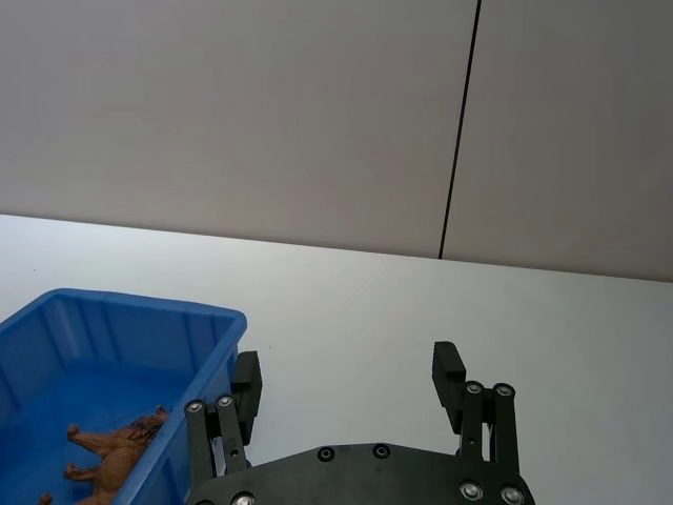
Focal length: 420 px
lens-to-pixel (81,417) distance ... 319 mm
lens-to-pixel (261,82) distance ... 502 mm
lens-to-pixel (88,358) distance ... 369 mm
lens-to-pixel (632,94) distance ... 433 mm
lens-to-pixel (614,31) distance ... 411 mm
